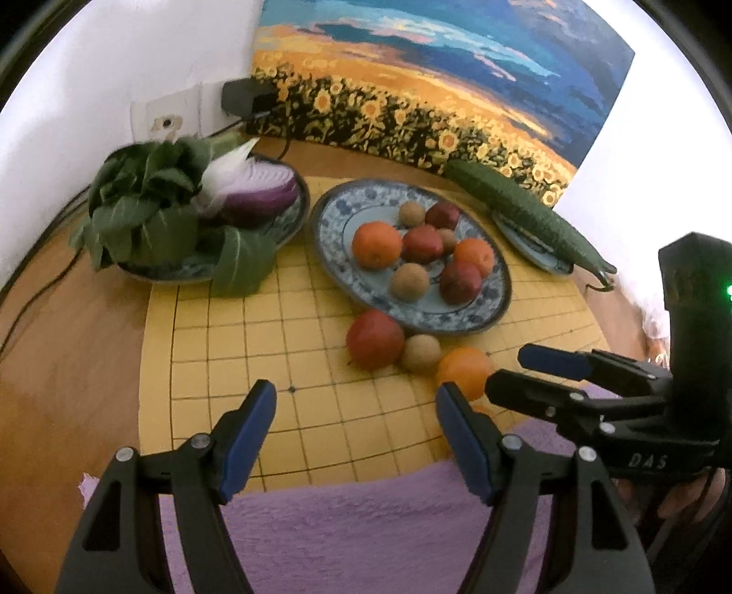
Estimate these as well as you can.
### How far is point column 425, row 158 from point column 428, row 401, in meters?
about 0.327 m

### How far is it from point column 296, row 161 over to point column 346, row 537, in meters?
about 0.353 m

### Find the distance between point column 296, row 161 and the camera. Use meters.
about 0.296 m

### does point column 495, row 365 exceed 0.32 m in distance from the camera
no

### how far apart point column 385, row 153 and point column 495, row 365
Use meters.
about 0.308 m

### Is point column 385, row 153 nearer to the point the photo was taken from than point column 346, row 537?
no

